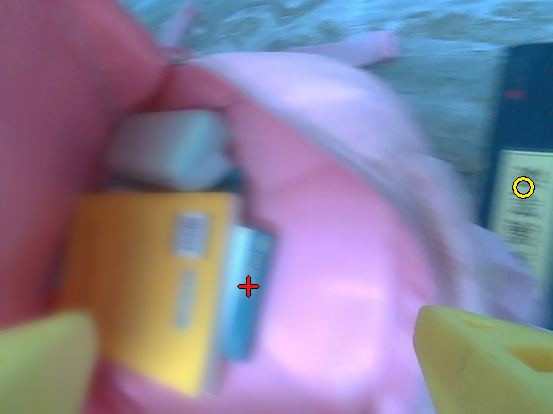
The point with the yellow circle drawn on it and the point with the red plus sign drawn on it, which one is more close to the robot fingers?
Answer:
The point with the red plus sign drawn on it
